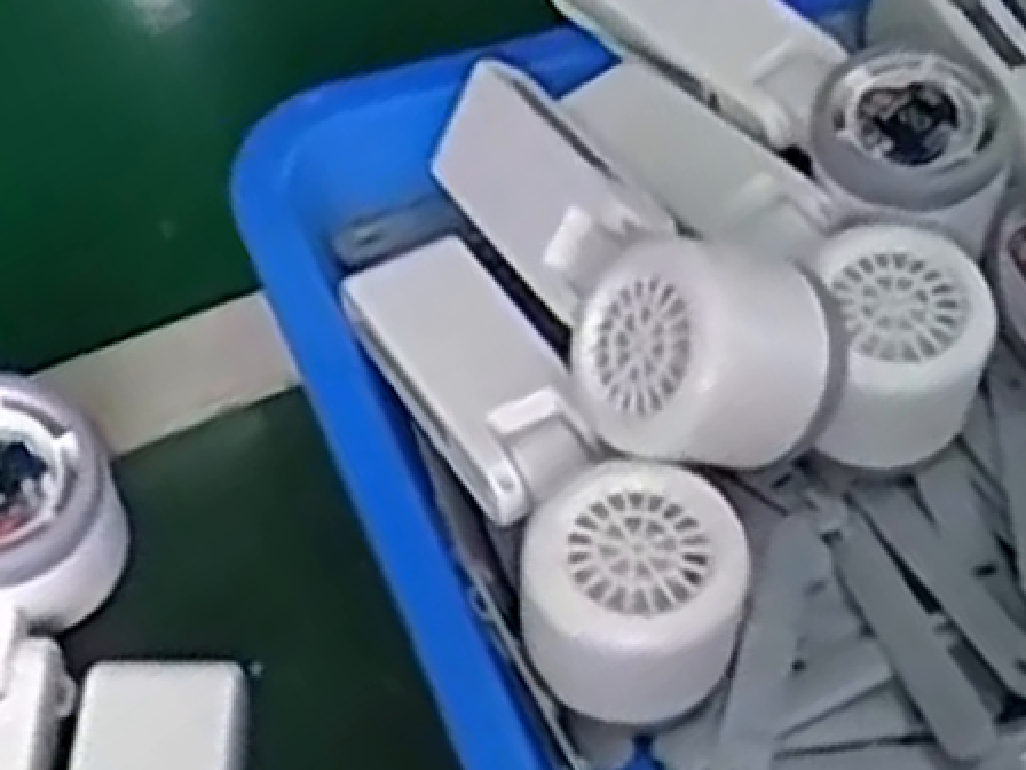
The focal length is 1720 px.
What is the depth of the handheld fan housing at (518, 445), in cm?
47.2
